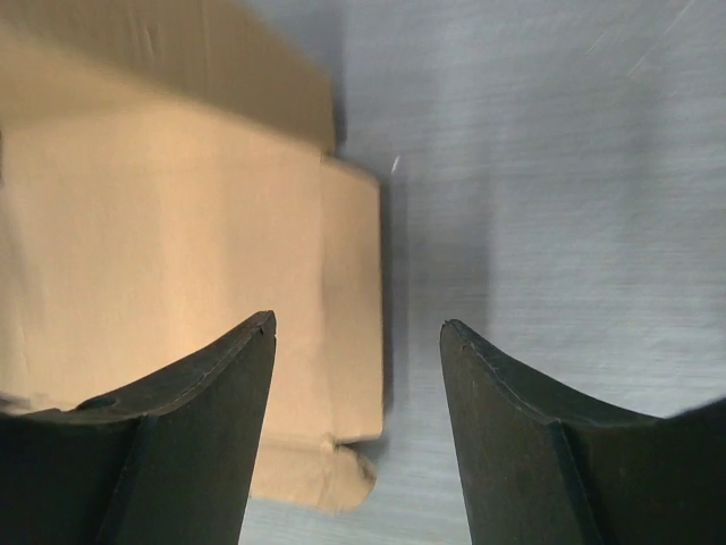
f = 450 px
Q1. Need depth of pixel 677,344 from the camera. I need it in centimeters.
A1. 16.8

Q2. Need depth of pixel 625,35 from the camera. I need it in centimeters.
A2. 16.1

Q3. Need depth of pixel 526,168 from the camera. I need it in centimeters.
A3. 17.5

Q4. Need depth of pixel 334,28 from the camera. I need it in centimeters.
A4. 18.8

Q5. Need depth of pixel 302,240 from the camera. I need it in centimeters.
A5. 20.3

Q6. Need depth of pixel 49,141 from the camera. I need it in centimeters.
A6. 23.4

Q7. How far is pixel 398,523 from where the picture was taken? I need it in centimeters.
A7. 20.8

